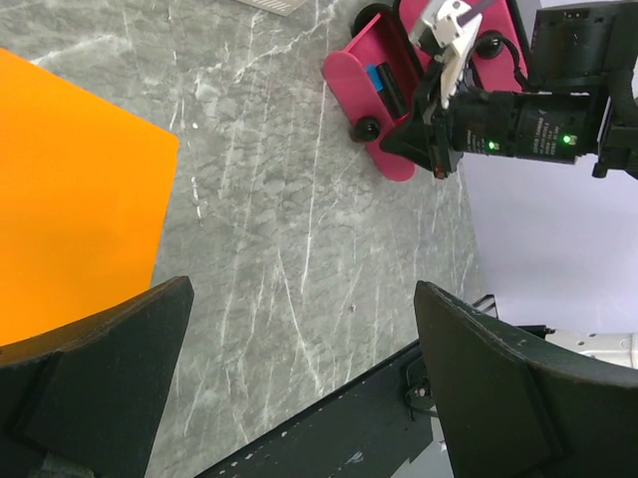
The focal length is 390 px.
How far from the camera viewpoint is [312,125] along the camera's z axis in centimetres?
41.9

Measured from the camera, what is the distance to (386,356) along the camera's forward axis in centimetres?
46.4

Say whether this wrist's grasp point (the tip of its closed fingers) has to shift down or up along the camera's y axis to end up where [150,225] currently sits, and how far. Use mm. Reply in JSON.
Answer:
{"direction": "up", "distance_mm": 29}

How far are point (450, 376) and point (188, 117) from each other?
276mm

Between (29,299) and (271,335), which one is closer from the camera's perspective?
(29,299)

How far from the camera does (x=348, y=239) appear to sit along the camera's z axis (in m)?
0.439

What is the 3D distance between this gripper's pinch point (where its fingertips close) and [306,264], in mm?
233

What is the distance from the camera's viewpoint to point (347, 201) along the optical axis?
44.7 centimetres

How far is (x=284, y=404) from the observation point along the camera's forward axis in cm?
33.8

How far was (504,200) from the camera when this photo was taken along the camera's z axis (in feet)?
2.402

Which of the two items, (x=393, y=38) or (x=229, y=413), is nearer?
(x=229, y=413)

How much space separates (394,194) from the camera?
0.532 m

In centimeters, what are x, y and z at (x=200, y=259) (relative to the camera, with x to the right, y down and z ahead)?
(-8.8, 1.4, 29.6)

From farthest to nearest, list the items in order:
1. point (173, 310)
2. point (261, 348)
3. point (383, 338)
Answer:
point (383, 338) → point (261, 348) → point (173, 310)

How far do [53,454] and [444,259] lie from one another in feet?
1.996

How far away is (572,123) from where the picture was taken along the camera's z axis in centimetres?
31.0

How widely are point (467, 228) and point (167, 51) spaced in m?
0.592

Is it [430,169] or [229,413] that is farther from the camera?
[430,169]

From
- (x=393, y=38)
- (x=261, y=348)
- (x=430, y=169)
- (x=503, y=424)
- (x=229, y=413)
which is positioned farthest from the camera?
(x=393, y=38)

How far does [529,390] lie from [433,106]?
0.321 m

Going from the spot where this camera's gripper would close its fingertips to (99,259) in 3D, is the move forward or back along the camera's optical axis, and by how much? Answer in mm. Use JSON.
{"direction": "forward", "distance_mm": 90}

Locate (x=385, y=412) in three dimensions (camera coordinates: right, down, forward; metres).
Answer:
(0.077, 0.195, 0.441)

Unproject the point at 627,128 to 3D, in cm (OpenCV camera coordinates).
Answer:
(22.7, -8.2, 28.2)

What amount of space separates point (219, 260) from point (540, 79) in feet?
0.954

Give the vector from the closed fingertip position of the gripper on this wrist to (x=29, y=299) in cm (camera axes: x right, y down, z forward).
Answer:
(-15.0, 1.4, 6.0)

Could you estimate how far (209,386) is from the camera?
0.287 metres

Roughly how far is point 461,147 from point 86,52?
1.029ft
